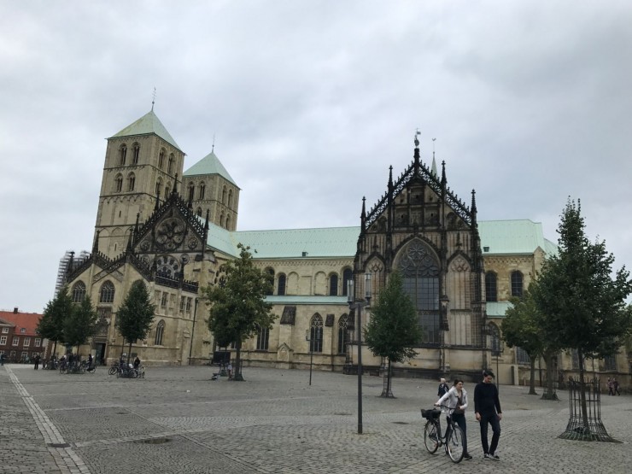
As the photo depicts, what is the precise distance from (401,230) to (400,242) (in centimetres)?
151

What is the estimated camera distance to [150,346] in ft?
170

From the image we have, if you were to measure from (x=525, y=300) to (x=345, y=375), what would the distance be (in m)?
20.0

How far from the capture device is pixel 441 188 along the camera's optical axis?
55156 mm

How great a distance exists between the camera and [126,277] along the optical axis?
5316 cm

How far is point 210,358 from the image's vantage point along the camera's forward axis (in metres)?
59.7

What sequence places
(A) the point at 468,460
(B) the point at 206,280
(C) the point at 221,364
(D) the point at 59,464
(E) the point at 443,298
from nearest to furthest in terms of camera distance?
1. (D) the point at 59,464
2. (A) the point at 468,460
3. (C) the point at 221,364
4. (E) the point at 443,298
5. (B) the point at 206,280

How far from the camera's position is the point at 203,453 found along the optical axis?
11328 mm

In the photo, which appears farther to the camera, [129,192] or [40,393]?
[129,192]

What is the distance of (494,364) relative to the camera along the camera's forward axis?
5194 centimetres

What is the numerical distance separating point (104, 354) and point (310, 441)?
4483cm

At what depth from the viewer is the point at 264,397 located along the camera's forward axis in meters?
26.4

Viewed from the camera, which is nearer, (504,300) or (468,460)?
(468,460)

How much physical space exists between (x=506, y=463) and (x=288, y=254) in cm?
5946

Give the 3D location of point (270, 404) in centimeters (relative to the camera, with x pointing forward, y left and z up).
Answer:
(2306, 212, -778)

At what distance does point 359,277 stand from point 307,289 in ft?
46.5

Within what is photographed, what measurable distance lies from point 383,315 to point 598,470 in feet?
70.3

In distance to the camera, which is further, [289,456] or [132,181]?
[132,181]

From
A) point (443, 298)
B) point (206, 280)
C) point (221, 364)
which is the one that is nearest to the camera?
point (221, 364)

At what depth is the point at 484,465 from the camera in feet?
37.4

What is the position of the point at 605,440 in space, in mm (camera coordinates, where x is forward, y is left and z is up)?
(15828, -9219, -6482)

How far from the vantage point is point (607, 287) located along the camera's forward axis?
58.4 ft

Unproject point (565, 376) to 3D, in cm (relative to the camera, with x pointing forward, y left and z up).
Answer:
(4903, -2468, -1375)
